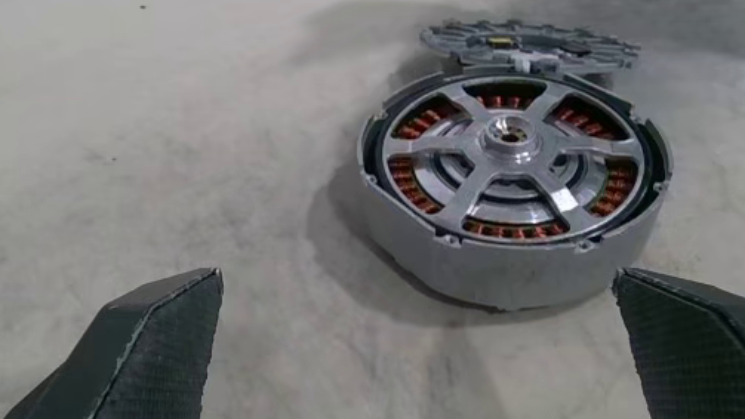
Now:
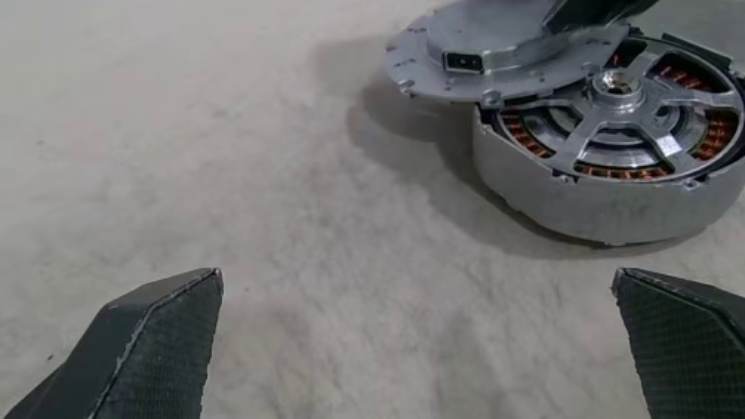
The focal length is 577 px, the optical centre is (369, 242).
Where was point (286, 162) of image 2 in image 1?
[161, 213]
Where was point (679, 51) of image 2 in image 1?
[579, 93]
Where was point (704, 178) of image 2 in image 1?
[599, 238]
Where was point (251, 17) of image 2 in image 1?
[143, 47]
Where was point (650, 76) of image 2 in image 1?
[550, 120]
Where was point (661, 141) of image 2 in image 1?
[556, 195]
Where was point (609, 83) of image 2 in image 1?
[503, 129]
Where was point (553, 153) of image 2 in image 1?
[441, 207]
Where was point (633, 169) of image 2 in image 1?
[527, 226]
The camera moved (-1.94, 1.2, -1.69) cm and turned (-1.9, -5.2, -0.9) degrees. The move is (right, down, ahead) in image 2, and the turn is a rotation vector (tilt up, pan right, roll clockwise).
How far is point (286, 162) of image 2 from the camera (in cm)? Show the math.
Same point in image 1: (161, 213)
Lens distortion: small
With the camera's turn undone = (161, 213) rotated by (1.9, 5.2, 0.9) degrees = (219, 192)
Shift in x = 219 - 286 = -67 px
Pixels from centre = 219 - 369 = -150 px
Depth = (focal length × move right - pixels from centre × move ahead) / shift = (577 × (-1.94) - (-150) × (-1.69)) / (-67) = (-1119.38 - 253.5) / (-67) = -1372.88 / (-67) = 20.5 cm
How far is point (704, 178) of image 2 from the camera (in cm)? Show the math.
Same point in image 1: (599, 238)
Lens distortion: small
With the camera's turn undone = (599, 238) rotated by (1.9, 5.2, 0.9) degrees = (663, 222)
Shift in y = 222 - 178 = 44 px
Pixels from centre = 222 - 242 = -20 px
Depth = (focal length × move down - pixels from centre × move ahead) / shift = (577 × 1.2 - (-20) × (-1.69)) / 44 = (692.4 - 33.8) / 44 = 658.6 / 44 = 15.0 cm
